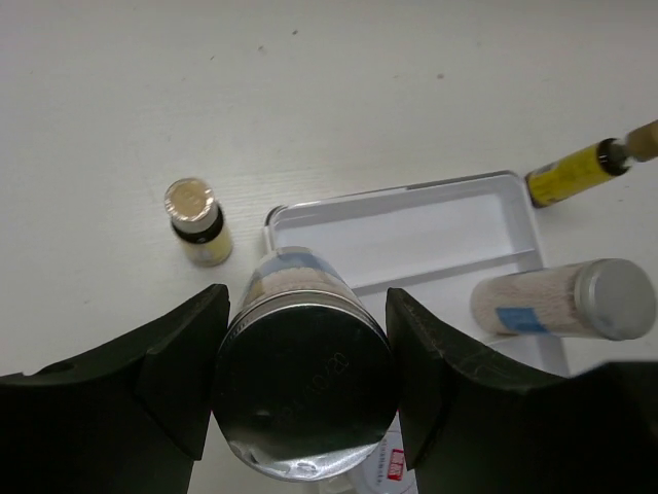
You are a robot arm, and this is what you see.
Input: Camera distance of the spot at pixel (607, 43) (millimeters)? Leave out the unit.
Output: 525
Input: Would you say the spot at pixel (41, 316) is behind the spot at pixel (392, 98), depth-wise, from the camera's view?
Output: No
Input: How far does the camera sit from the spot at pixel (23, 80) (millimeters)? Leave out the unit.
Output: 377
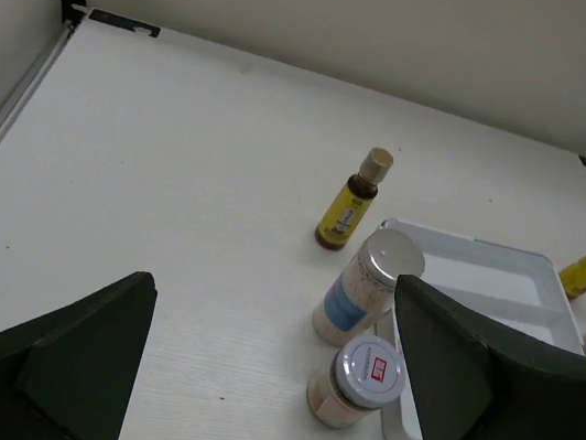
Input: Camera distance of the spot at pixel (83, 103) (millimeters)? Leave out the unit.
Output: 586
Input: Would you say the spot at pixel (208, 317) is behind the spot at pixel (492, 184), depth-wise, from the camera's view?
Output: No
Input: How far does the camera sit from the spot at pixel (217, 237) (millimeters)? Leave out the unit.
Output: 520
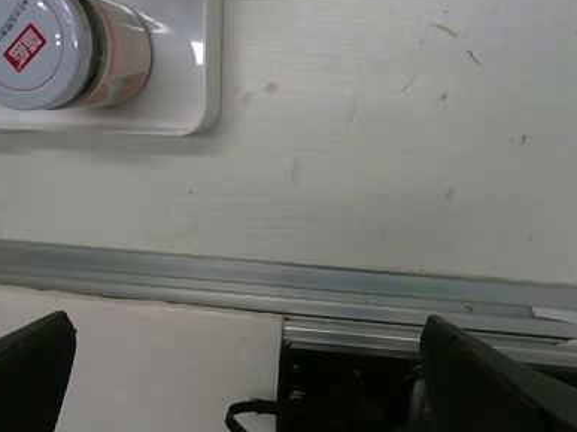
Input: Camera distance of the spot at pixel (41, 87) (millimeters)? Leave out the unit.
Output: 267
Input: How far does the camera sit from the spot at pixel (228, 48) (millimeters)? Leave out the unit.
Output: 352
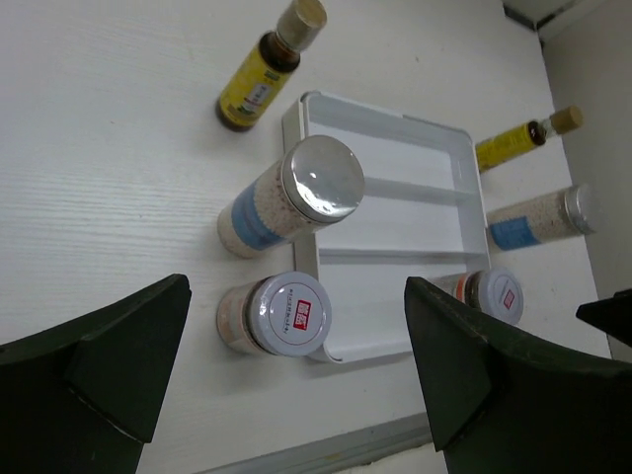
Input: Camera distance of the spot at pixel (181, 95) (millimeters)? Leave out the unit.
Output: 370
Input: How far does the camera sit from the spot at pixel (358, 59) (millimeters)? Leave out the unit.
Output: 506
